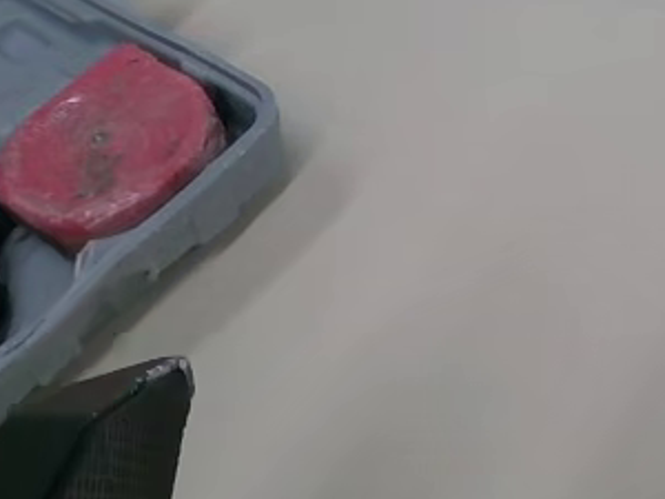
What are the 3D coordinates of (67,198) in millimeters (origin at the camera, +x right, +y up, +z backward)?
(-63, 12, -218)

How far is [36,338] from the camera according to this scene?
0.20 metres

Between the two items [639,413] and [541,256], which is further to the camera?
[541,256]

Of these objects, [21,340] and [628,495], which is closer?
[628,495]

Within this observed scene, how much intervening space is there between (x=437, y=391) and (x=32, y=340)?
90 mm

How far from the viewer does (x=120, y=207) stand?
211 millimetres

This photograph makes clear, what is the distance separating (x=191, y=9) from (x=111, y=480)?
233mm

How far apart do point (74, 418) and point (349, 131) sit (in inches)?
6.64

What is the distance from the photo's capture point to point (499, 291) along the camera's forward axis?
0.19 meters

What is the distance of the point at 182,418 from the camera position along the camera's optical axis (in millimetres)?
100

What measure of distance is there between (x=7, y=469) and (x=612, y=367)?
13.5cm

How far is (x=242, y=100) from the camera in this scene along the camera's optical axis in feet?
0.76

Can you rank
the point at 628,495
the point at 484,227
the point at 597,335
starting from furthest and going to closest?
the point at 484,227, the point at 597,335, the point at 628,495

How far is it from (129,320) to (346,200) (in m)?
0.06

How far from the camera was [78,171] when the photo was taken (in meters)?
0.22

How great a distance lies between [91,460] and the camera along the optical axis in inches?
2.85

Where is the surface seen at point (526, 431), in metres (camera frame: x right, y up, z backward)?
(0.039, -0.037, -0.172)

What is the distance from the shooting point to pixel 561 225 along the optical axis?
200 mm

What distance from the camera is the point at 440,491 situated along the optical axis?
16.9 centimetres

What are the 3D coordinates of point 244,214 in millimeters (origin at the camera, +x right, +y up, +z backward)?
(-22, 9, -229)

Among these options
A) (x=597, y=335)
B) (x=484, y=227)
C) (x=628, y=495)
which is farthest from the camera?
(x=484, y=227)

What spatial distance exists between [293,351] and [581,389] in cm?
6.4

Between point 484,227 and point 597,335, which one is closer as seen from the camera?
point 597,335
